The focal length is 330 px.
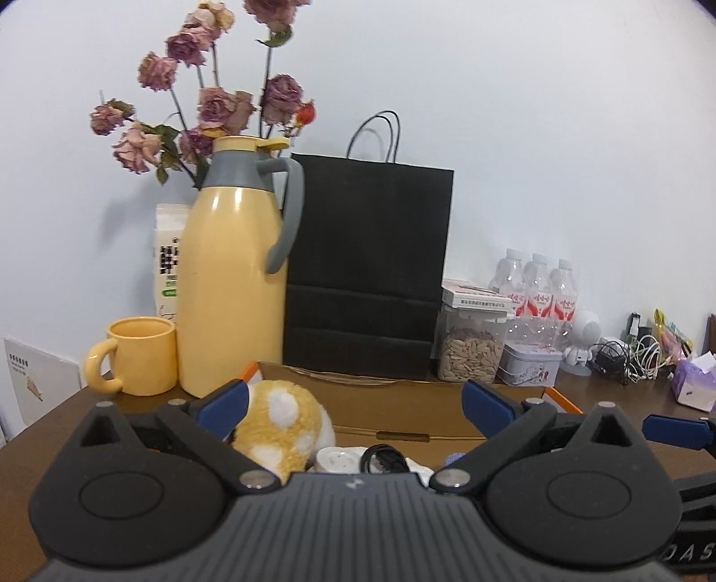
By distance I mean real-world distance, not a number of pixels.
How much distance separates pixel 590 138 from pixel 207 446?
84.7cm

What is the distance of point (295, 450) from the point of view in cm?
20.2

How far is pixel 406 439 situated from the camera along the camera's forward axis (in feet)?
1.10

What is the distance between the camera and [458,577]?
0.03 meters

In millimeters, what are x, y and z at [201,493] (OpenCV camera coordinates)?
(-29, 37, 51)

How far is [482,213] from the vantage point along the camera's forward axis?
589mm

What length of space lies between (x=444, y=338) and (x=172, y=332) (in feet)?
1.28

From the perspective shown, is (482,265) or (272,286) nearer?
(272,286)

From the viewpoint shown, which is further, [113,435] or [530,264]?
[530,264]

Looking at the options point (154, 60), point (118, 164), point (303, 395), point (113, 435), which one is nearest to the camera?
point (113, 435)

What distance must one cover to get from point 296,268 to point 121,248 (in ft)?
1.42

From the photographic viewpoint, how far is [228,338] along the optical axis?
1.154 feet

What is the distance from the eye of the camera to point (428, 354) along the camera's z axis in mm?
506

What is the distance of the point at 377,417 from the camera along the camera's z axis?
13.32 inches

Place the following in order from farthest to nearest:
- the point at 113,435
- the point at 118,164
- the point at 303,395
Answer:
1. the point at 118,164
2. the point at 303,395
3. the point at 113,435

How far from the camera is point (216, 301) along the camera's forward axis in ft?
1.13

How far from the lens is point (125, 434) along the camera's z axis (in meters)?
0.07

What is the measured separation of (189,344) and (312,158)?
12.64 inches

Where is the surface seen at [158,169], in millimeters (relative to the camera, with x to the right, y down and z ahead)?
(-284, -186, 394)

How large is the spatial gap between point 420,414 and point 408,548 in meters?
0.31

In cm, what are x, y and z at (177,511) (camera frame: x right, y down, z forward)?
(-3.2, 3.8, 4.4)

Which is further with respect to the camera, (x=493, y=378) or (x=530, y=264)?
(x=530, y=264)

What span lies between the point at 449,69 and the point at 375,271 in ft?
1.47
